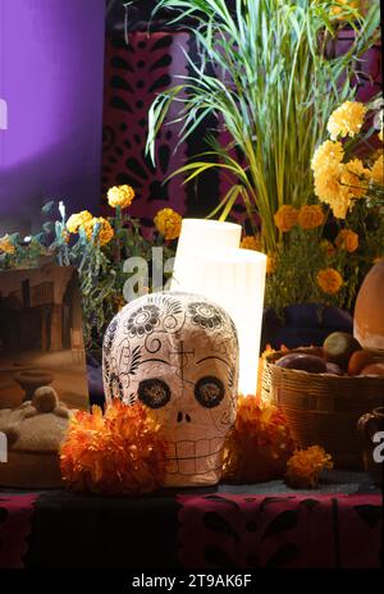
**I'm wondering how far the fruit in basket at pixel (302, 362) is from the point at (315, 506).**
The point at (315, 506) and the fruit in basket at pixel (302, 362) sit about 31cm from each other.

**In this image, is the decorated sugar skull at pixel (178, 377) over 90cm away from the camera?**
Yes.

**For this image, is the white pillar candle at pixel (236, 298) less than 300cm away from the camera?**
Yes.

